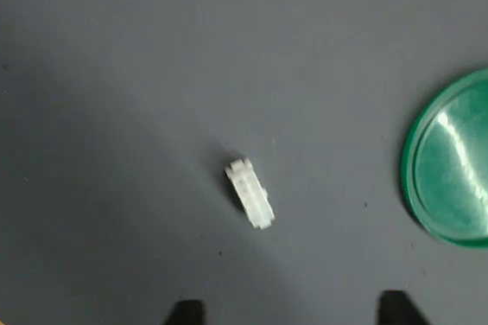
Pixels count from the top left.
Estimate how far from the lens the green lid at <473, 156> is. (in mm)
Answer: Estimated at 250mm.
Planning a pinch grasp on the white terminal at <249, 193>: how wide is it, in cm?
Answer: It measures about 1cm.
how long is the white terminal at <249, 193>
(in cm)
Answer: Looks like 3cm.
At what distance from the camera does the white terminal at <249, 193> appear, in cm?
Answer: Approximately 22cm.
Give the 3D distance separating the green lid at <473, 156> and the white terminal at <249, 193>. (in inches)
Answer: Close to 4in.
